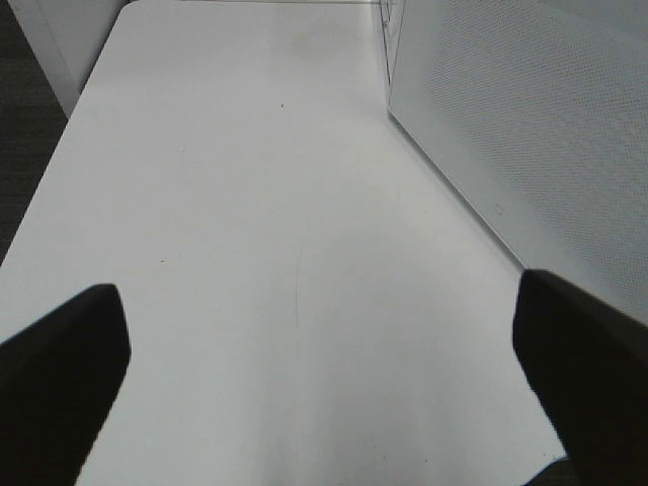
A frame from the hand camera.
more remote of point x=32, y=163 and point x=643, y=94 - Point x=32, y=163.
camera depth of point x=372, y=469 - 35.0 cm.
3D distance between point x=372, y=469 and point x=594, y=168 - 25.0 cm.
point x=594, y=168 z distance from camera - 32.2 cm.
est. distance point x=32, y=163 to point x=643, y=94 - 171.0 cm.
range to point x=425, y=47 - 45.4 cm.
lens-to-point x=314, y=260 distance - 45.3 cm.
